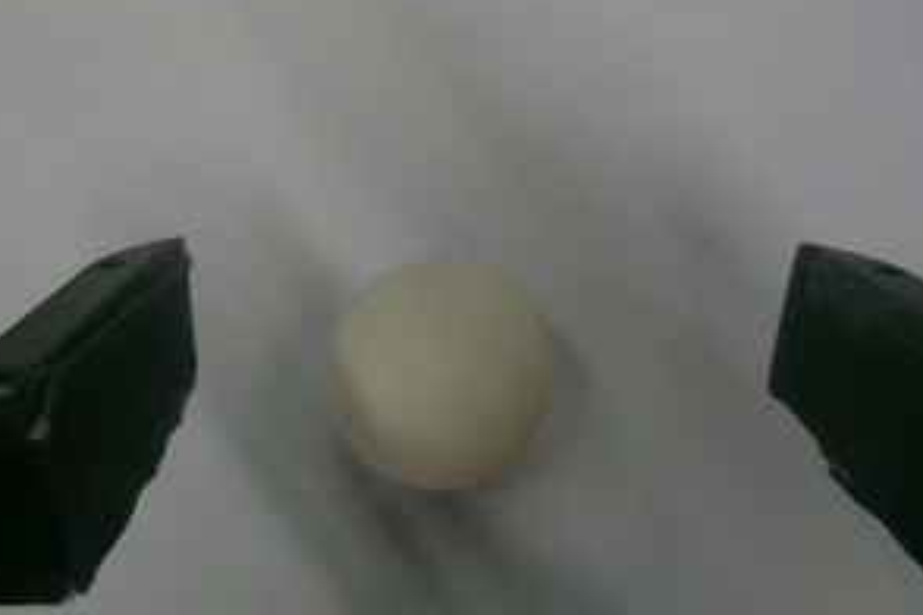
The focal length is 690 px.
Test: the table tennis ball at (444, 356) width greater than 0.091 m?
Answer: No.
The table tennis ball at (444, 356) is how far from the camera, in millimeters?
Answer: 111
